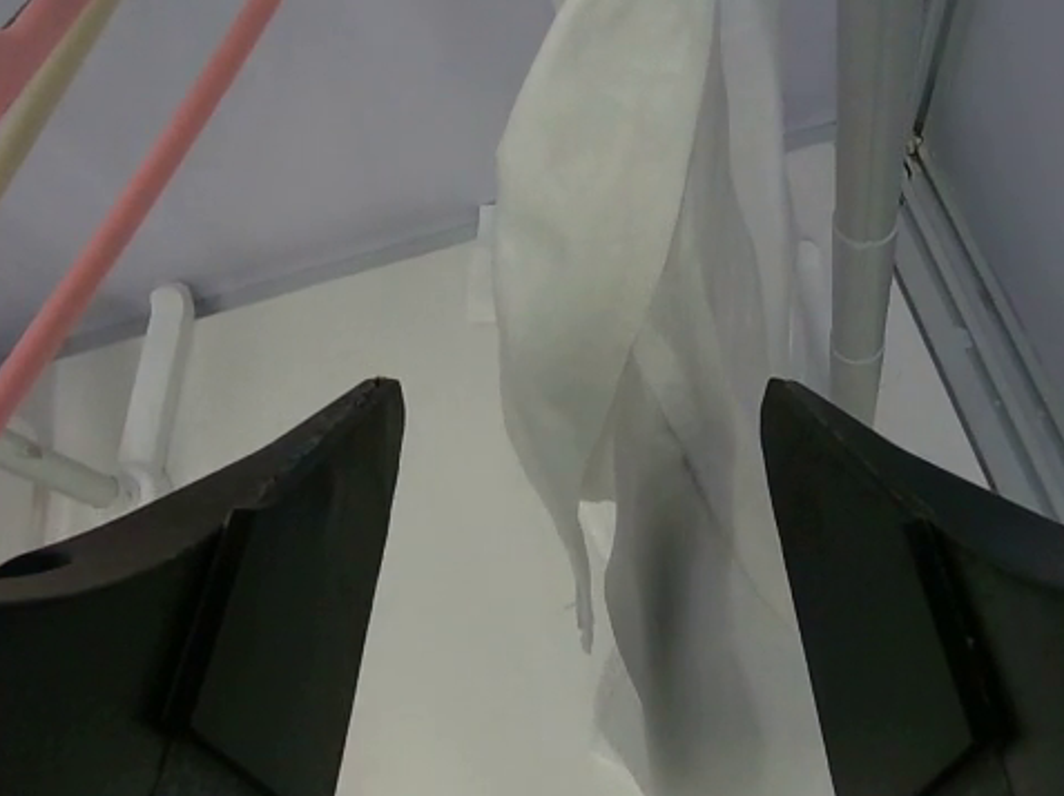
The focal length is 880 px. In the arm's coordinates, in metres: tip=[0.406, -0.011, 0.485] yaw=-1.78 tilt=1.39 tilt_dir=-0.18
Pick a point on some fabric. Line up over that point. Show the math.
Fabric: pixel (645, 266)
Going straight down, the gripper lands at: (591, 433)
Error right in the picture ≈ 0.013 m
Error up in the picture ≈ 0.023 m
Picture right, in the arm's axes = (cos(yaw), sin(yaw)) = (cos(-1.78), sin(-1.78)) = (-0.208, -0.978)
Picture up, in the arm's axes = (-sin(yaw), cos(yaw)) = (0.978, -0.208)
Move = error right * picture right + error up * picture up = 0.013 * (-0.208, -0.978) + 0.023 * (0.978, -0.208) = (0.020, -0.017) m
Target = tip + move = (0.406, -0.011) + (0.020, -0.017) = (0.426, -0.028) m
Distance to move = sqrt(0.020^2 + (-0.017)^2) = 0.026 m
Lined up before the move (within 0.02 m)? 0.026 >= 0.02, so no
